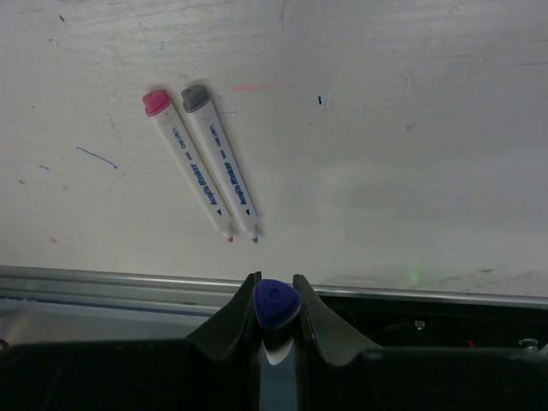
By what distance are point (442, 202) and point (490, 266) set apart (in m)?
0.076

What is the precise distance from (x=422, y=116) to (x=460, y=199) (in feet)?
0.197

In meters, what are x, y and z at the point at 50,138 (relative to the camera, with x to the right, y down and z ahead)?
(-0.133, -0.042, 0.193)

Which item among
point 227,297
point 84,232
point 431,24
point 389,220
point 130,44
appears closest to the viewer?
point 431,24

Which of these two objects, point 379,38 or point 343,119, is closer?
point 379,38

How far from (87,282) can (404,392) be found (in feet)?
1.216

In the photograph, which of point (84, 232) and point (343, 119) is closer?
point (343, 119)

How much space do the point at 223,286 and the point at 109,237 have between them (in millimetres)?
101

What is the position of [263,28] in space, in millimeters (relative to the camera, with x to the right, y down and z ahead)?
(-7, -71, 131)

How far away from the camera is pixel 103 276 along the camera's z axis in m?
0.318

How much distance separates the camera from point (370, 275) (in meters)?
0.253

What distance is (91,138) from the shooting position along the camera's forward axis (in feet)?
0.618

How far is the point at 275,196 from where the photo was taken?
0.663 feet

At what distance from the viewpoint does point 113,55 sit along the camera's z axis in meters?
0.149

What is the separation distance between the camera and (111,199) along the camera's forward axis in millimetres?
228

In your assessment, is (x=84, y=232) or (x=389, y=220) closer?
(x=389, y=220)

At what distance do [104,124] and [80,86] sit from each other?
2.2 centimetres

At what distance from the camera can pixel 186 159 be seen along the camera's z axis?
0.177 m

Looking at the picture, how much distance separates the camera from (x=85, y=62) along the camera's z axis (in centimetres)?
15.3

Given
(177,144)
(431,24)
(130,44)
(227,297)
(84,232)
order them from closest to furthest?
(431,24) < (130,44) < (177,144) < (84,232) < (227,297)

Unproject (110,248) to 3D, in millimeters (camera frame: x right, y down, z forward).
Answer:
(-143, 32, 280)

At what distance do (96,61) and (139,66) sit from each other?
20mm

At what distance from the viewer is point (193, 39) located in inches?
5.45
